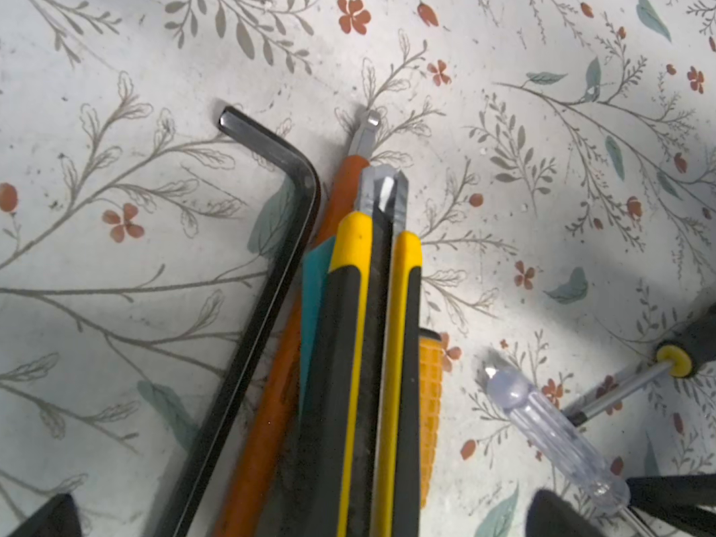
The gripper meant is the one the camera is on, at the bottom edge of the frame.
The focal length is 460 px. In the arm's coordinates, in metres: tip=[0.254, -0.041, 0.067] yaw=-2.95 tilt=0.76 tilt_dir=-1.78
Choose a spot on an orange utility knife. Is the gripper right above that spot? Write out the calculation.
Orange utility knife: pixel (269, 415)
Where the gripper would land: (238, 469)
Offset right in the image: about 0.010 m
Offset up in the image: about 0.015 m
Image right, in the arm's axes = (cos(yaw), sin(yaw)) = (cos(-2.95), sin(-2.95)) = (-0.982, -0.190)
Image up, in the arm's axes = (-sin(yaw), cos(yaw)) = (0.190, -0.982)
Move = offset right * image right + offset up * image up = 0.010 * (-0.982, -0.190) + 0.015 * (0.190, -0.982) = (-0.007, -0.017) m
Goal = tip + move = (0.254, -0.041) + (-0.007, -0.017) = (0.247, -0.058) m
Length of the move = sqrt((-0.007)^2 + (-0.017)^2) = 0.018 m
Lined up (within 0.02 m)? 0.018 < 0.02, so yes
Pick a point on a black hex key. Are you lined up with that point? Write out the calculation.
Black hex key: pixel (256, 331)
Where the gripper would land: (238, 469)
Offset right in the image: about 0.005 m
Offset up in the image: about 0.041 m
Image right, in the arm's axes = (cos(yaw), sin(yaw)) = (cos(-2.95), sin(-2.95)) = (-0.982, -0.190)
Image up, in the arm's axes = (-sin(yaw), cos(yaw)) = (0.190, -0.982)
Move = offset right * image right + offset up * image up = 0.005 * (-0.982, -0.190) + 0.041 * (0.190, -0.982) = (0.003, -0.041) m
Goal = tip + move = (0.254, -0.041) + (0.003, -0.041) = (0.257, -0.082) m
Length of the move = sqrt(0.003^2 + (-0.041)^2) = 0.041 m
Lined up (within 0.02 m)? 0.041 >= 0.02, so no
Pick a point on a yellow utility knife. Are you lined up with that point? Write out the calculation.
Yellow utility knife: pixel (360, 379)
Where the gripper would land: (238, 469)
Offset right in the image: about 0.028 m
Offset up in the image: about 0.026 m
Image right, in the arm's axes = (cos(yaw), sin(yaw)) = (cos(-2.95), sin(-2.95)) = (-0.982, -0.190)
Image up, in the arm's axes = (-sin(yaw), cos(yaw)) = (0.190, -0.982)
Move = offset right * image right + offset up * image up = 0.028 * (-0.982, -0.190) + 0.026 * (0.190, -0.982) = (-0.023, -0.031) m
Goal = tip + move = (0.254, -0.041) + (-0.023, -0.031) = (0.231, -0.072) m
Length of the move = sqrt((-0.023)^2 + (-0.031)^2) = 0.039 m
Lined up (within 0.02 m)? 0.039 >= 0.02, so no
